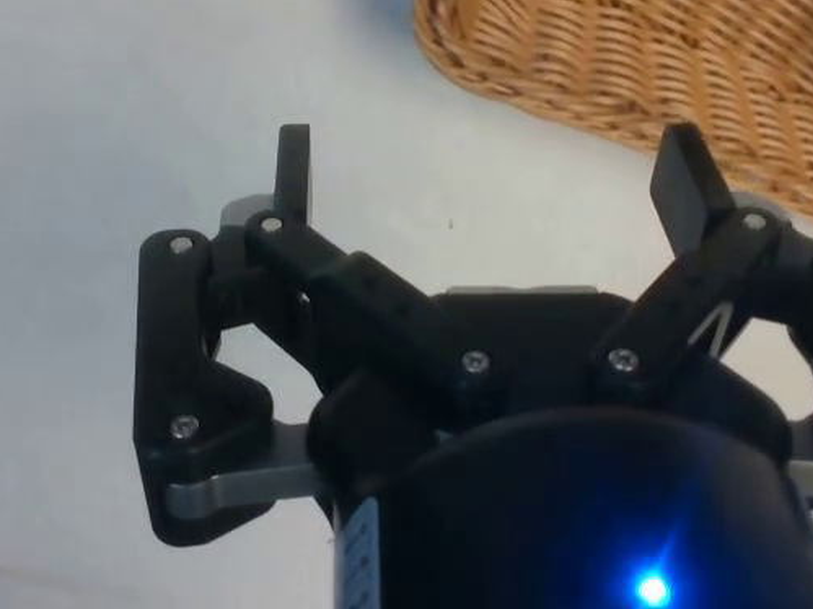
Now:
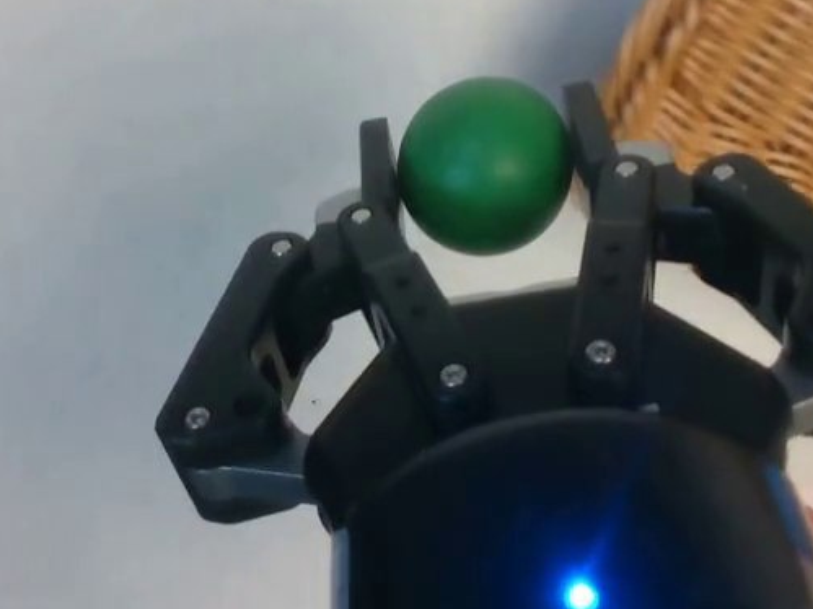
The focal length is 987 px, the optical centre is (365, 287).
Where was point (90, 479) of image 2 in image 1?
[18, 360]
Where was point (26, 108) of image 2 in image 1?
out of view
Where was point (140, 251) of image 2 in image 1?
[40, 135]
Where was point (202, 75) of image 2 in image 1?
out of view
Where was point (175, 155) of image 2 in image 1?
[62, 39]
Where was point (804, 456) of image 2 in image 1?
hidden
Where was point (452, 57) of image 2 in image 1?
out of view
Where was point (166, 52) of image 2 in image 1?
out of view
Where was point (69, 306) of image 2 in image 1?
out of view
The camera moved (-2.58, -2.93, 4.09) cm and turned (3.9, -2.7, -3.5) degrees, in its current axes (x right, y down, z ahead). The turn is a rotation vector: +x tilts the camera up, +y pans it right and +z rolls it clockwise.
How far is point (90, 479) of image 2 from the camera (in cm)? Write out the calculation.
Match in image 1: (18, 360)
Lens distortion: small
With the camera's turn undone = (18, 360) rotated by (-3.9, 2.7, 3.5) degrees = (62, 407)
Parallax in y = 407 - 479 = -72 px
Pixels from centre = 407 - 287 = 120 px
Depth = (focal length * move down - pixels from centre * move ahead) / parallax = (987 * (-2.93) - 120 * 4.09) / (-72) = (-2891.91 - 490.8) / (-72) = -3382.71 / (-72) = 47.0 cm
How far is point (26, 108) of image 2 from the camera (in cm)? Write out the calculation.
Match in image 1: out of view, so can't triangulate
Depth by eye: about 36.3 cm
